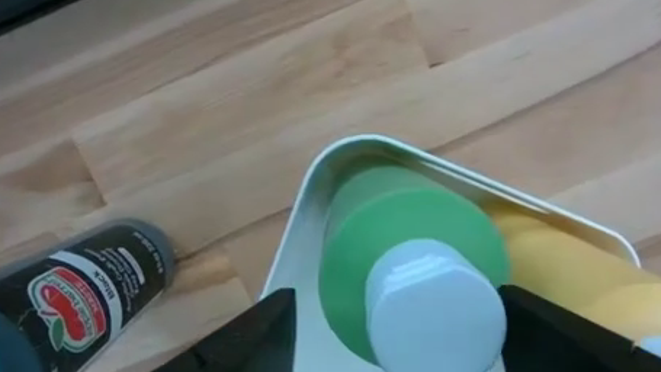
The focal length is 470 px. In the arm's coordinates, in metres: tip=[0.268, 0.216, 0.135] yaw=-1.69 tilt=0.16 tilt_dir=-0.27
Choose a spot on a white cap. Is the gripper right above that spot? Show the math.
White cap: at (410, 285)
Spot straight below the gripper: (397, 306)
Error right in the image ≈ 0.001 m
Error up in the image ≈ 0.011 m
Image right, in the arm's axes = (cos(yaw), sin(yaw)) = (cos(-1.69), sin(-1.69)) = (-0.119, -0.993)
Image up, in the arm's axes = (-sin(yaw), cos(yaw)) = (0.993, -0.119)
Move = error right * image right + error up * image up = 0.001 * (-0.119, -0.993) + 0.011 * (0.993, -0.119) = (0.011, -0.002) m
New position = tip + move = (0.268, 0.216) + (0.011, -0.002) = (0.279, 0.214) m
Distance to move = sqrt(0.011^2 + (-0.002)^2) = 0.011 m
Lined up (within 0.02 m)? 0.011 < 0.02, so yes
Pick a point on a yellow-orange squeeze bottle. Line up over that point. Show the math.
Yellow-orange squeeze bottle: at (613, 300)
Spot straight below the gripper: (397, 306)
Error right in the image ≈ 0.059 m
Error up in the image ≈ -0.003 m
Image right, in the arm's axes = (cos(yaw), sin(yaw)) = (cos(-1.69), sin(-1.69)) = (-0.119, -0.993)
Image up, in the arm's axes = (-sin(yaw), cos(yaw)) = (0.993, -0.119)
Move = error right * image right + error up * image up = 0.059 * (-0.119, -0.993) + (-0.003) * (0.993, -0.119) = (-0.010, -0.058) m
New position = tip + move = (0.268, 0.216) + (-0.010, -0.058) = (0.258, 0.158) m
Distance to move = sqrt((-0.010)^2 + (-0.058)^2) = 0.059 m
Lined up before the move (within 0.02 m)? 0.059 >= 0.02, so no
